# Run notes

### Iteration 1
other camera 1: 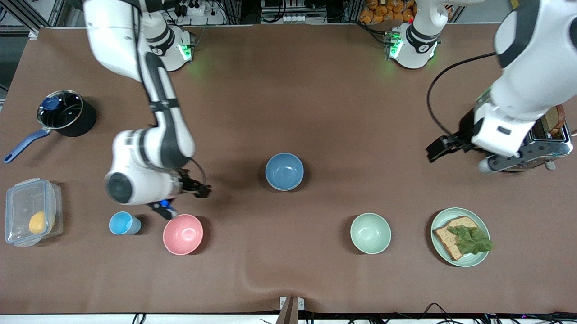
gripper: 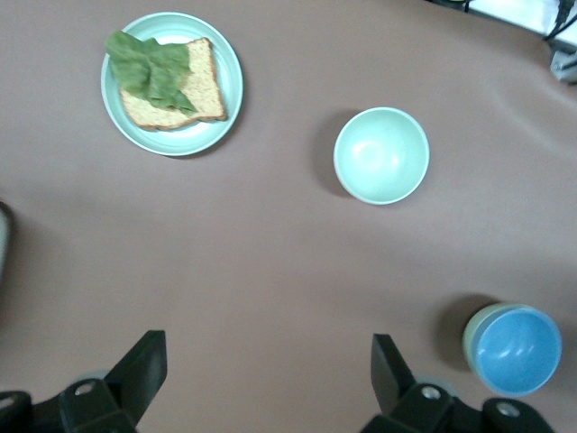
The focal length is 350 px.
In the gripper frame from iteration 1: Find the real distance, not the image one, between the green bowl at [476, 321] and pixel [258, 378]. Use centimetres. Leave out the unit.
35.9

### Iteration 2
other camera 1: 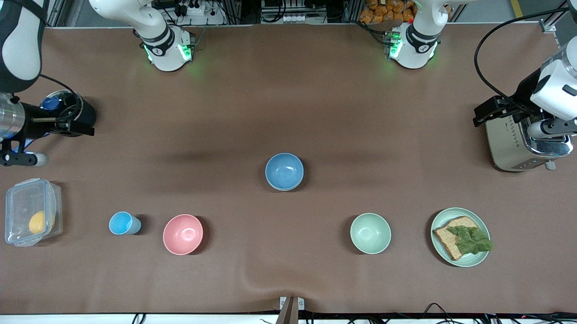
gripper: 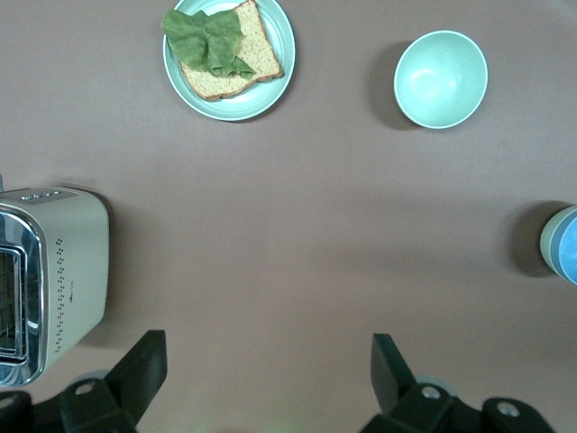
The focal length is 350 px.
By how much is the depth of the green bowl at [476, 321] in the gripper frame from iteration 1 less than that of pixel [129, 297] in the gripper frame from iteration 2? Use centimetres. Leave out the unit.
9.1
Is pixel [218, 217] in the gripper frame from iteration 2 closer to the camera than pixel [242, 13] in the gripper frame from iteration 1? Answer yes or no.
no
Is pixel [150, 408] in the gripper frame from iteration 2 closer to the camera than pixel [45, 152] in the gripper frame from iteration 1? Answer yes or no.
no
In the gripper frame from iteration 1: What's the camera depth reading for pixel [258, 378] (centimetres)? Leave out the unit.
57.5
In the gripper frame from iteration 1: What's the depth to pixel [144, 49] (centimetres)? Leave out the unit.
48.5
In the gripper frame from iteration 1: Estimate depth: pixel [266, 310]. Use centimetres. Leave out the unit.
56.4
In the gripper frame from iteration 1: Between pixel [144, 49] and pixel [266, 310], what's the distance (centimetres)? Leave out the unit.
42.5
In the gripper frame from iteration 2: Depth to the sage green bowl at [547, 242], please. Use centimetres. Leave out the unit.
55.6
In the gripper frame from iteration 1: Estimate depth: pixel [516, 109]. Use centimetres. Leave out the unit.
54.7
